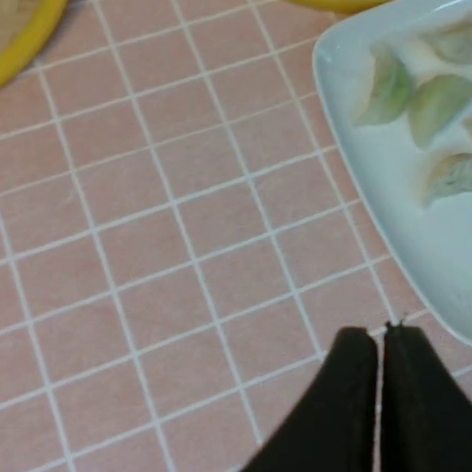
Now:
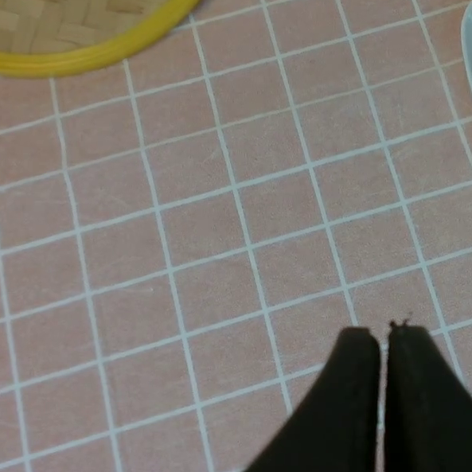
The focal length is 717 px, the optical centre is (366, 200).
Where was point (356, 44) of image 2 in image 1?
[212, 80]
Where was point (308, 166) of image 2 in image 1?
[171, 204]
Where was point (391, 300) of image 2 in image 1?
[264, 331]
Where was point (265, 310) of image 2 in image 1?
[134, 353]
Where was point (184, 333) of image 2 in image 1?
[48, 385]
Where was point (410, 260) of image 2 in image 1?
[281, 289]
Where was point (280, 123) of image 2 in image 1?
[140, 163]
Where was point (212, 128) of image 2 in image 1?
[65, 172]
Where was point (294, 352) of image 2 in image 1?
[167, 393]
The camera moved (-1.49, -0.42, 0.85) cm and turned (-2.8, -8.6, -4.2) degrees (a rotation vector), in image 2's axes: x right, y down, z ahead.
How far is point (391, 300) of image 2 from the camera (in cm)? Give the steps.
In image 1: (264, 331)
Lens distortion: small
Corrected for the turn = (264, 331) rotated by (2.8, 8.6, 4.2) degrees = (365, 290)
Disparity in x = 365 − 391 = -26 px
Pixels from centre = 365 − 366 = -1 px
Depth = (focal length × move right − pixels from centre × move ahead) ÷ disparity = (717 × (-1.49) − (-1) × 0.85) ÷ (-26) = (-1068.33 − (-0.85)) ÷ (-26) = -1067.48 ÷ (-26) = 41.1 cm
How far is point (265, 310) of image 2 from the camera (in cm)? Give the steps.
In image 1: (134, 353)
Lens distortion: small
Corrected for the turn = (134, 353) rotated by (2.8, 8.6, 4.2) degrees = (241, 299)
Disparity in x = 241 − 265 = -24 px
Pixels from centre = 241 − 366 = -125 px
Depth = (focal length × move right − pixels from centre × move ahead) ÷ disparity = (717 × (-1.49) − (-125) × 0.85) ÷ (-24) = (-1068.33 − (-106.25)) ÷ (-24) = -962.08 ÷ (-24) = 40.1 cm
